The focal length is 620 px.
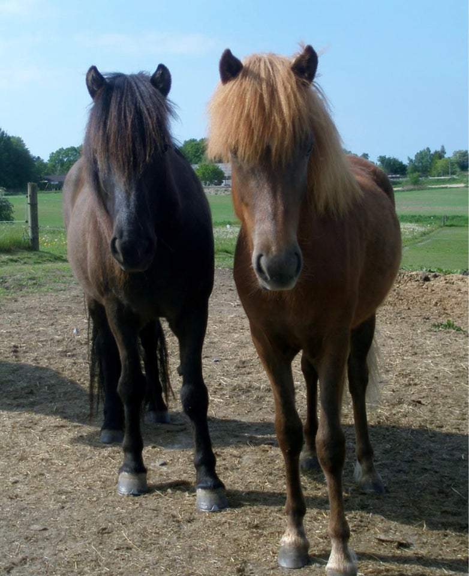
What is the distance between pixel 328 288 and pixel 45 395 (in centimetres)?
345

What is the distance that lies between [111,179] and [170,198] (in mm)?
451

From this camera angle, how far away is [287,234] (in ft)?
8.34

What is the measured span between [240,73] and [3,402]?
146 inches

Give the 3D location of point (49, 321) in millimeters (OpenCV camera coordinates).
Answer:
(-2327, 419, 7773)

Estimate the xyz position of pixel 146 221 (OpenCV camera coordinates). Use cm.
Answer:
(-47, -35, 329)

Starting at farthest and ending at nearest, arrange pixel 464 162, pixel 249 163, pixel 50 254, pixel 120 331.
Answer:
pixel 464 162, pixel 50 254, pixel 120 331, pixel 249 163

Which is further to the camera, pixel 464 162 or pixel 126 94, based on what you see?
pixel 464 162

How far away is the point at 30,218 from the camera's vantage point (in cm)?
1385

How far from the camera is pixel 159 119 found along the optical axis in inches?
138

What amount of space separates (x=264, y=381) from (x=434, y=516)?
2.53 meters

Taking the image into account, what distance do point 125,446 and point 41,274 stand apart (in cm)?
756

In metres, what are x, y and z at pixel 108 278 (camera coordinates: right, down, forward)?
(-0.78, -0.06, 3.82)

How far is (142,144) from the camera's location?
3379 mm

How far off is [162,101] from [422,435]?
2994mm

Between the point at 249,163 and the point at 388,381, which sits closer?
the point at 249,163

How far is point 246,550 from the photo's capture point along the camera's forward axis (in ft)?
10.1

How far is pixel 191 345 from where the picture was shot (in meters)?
3.81

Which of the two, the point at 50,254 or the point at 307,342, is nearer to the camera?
the point at 307,342

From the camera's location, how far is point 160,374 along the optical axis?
511 cm

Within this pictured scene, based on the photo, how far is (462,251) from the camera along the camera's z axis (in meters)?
14.9

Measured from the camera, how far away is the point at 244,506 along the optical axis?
360 centimetres

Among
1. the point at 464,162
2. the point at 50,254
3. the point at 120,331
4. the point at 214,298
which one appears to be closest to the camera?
the point at 120,331
